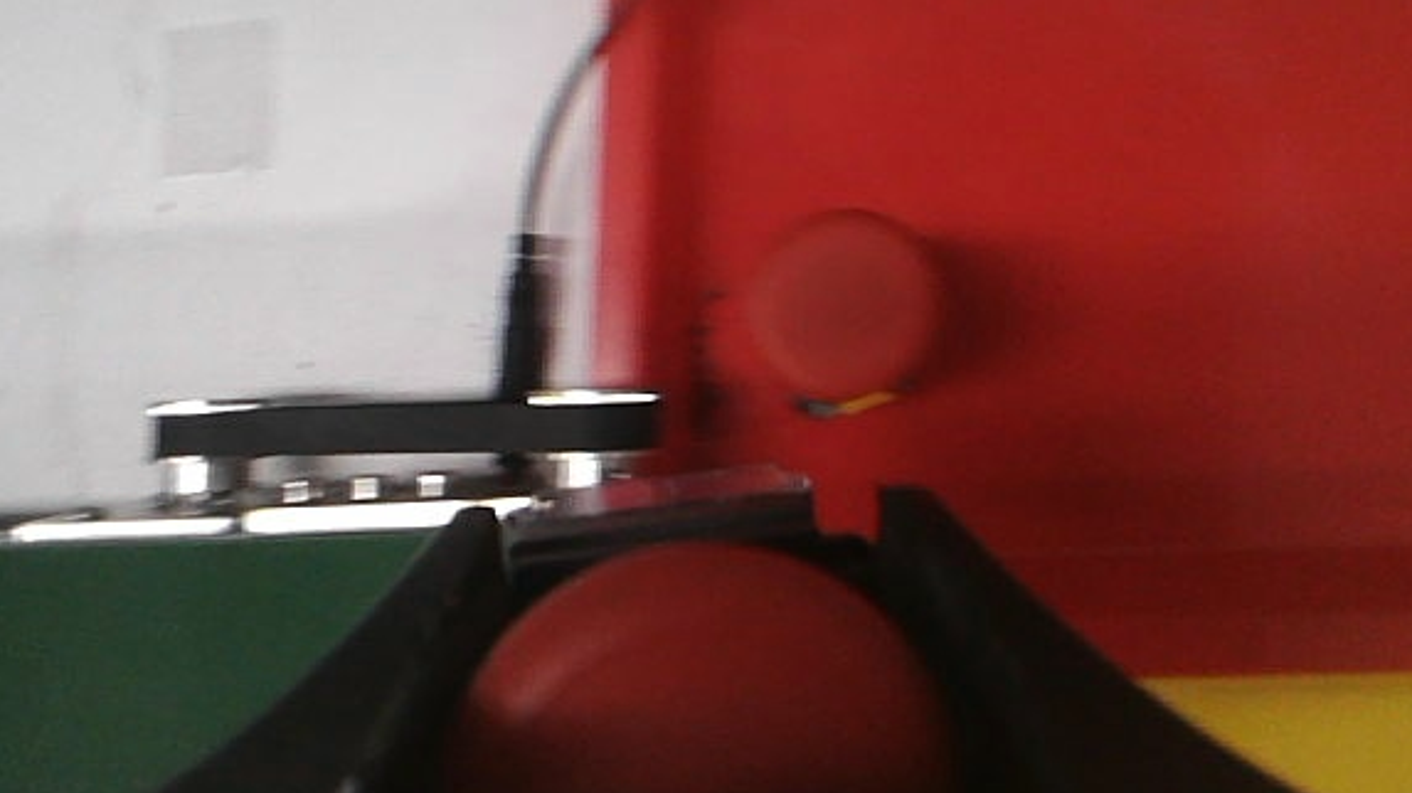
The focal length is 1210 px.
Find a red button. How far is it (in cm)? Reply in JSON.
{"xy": [701, 710], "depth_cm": 8.5}
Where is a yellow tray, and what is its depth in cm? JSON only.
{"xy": [1344, 759], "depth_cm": 29.0}
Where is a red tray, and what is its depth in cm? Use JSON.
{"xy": [1184, 67], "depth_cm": 31.0}
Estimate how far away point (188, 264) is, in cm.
32.0
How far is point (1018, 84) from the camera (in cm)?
31.2
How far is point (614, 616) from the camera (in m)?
0.088
